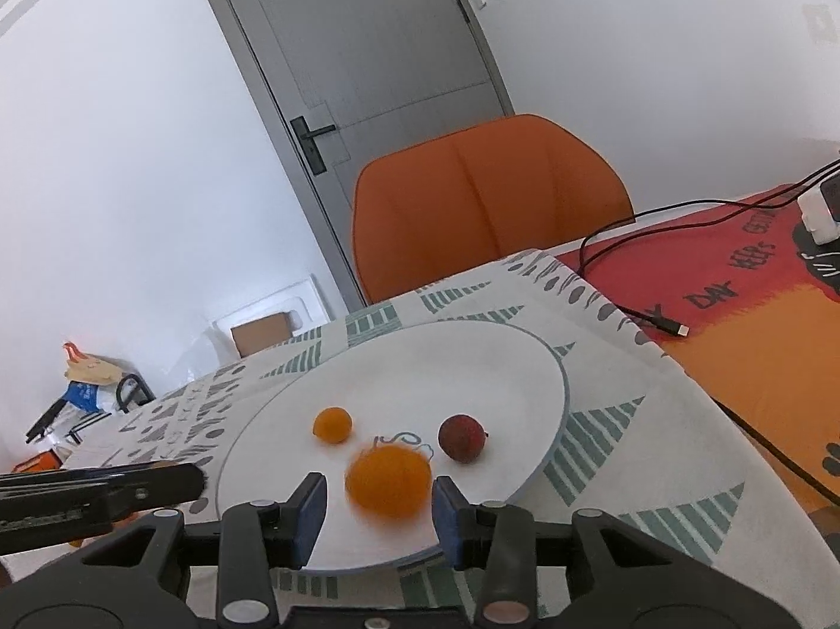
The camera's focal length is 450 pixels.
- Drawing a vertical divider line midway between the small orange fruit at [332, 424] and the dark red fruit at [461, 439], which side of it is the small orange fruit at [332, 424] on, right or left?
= left
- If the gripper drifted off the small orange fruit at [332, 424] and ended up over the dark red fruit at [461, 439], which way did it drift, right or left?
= right
